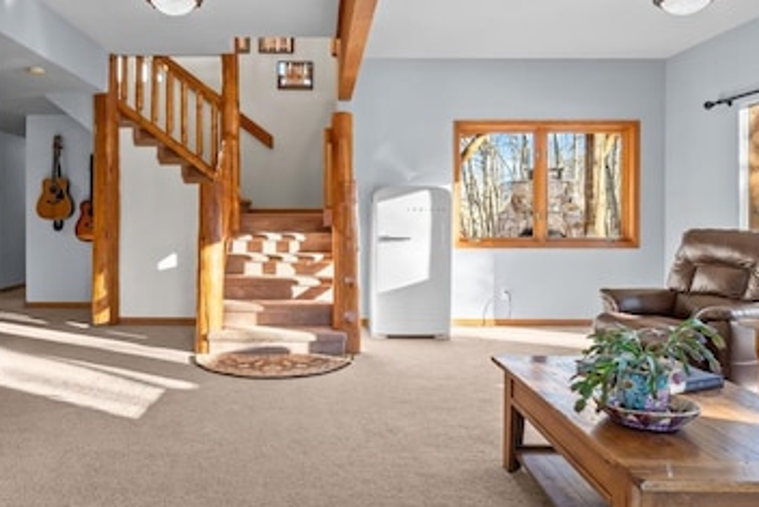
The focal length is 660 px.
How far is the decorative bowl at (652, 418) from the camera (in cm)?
193.4
